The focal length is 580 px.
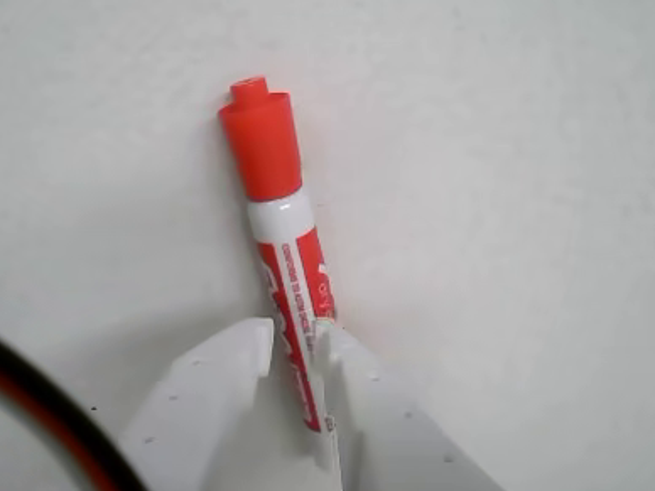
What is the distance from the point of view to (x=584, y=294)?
177mm

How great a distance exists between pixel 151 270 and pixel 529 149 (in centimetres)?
10.3

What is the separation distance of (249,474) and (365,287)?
0.225 feet

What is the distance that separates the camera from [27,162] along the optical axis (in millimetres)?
135

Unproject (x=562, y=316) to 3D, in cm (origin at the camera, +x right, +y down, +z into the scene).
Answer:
(6.9, 2.1, 17.9)

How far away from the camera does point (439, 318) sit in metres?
0.17

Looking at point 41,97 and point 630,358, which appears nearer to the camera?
point 41,97

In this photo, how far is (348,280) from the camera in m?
0.16

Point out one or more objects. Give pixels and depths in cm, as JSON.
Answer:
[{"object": "red marker", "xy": [284, 237], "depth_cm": 14.0}]

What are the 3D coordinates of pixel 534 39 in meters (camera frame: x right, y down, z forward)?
(0.049, -0.050, 0.147)

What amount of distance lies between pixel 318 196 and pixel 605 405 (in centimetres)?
11.7

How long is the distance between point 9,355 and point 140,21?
0.312 ft

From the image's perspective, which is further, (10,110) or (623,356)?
(623,356)

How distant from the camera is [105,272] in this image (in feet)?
0.48

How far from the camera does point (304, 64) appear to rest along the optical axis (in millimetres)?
139

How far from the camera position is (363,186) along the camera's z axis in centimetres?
15.4

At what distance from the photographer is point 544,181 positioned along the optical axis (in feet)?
0.53
